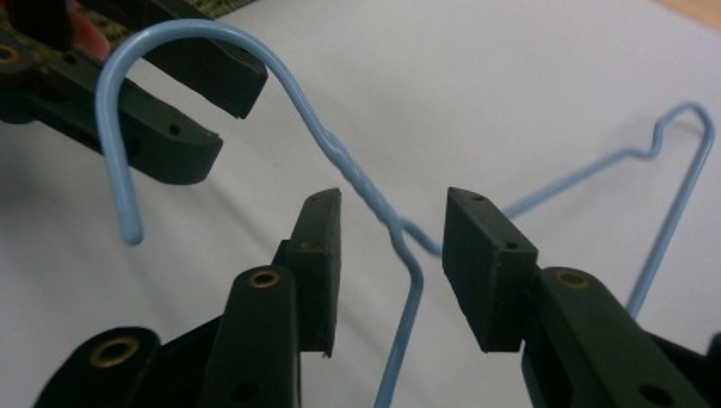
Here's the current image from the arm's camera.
Distance of pixel x=582, y=56 from the lens? Round it. I'd say 10 inches.
Distance of pixel x=240, y=364 from the lens? Round it. I'd say 2 inches.
Distance of pixel x=238, y=162 from the lens? Round it. I'd say 8 inches.
Distance of pixel x=218, y=220 from the lens? Round it. I'd say 7 inches.
Distance of pixel x=675, y=118 from the lens? Round it. I'd say 9 inches.
